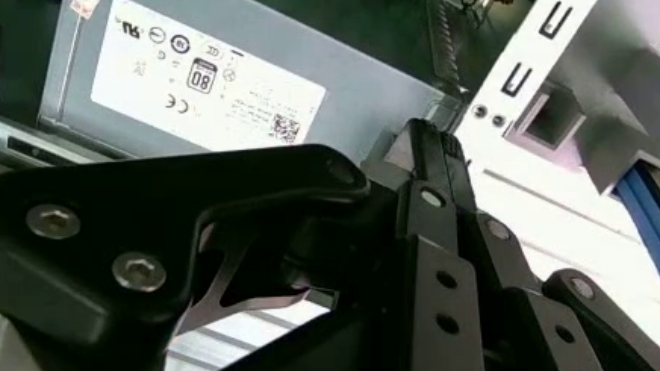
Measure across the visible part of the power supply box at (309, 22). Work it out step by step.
Real size ≈ 16.7 cm
Edges: (60, 18), (449, 25)
Size in pixels = √((449 - 60)² + (25 - 18)²) = 389 px
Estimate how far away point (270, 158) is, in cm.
10.8
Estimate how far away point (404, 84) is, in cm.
21.1
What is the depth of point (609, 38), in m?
0.353
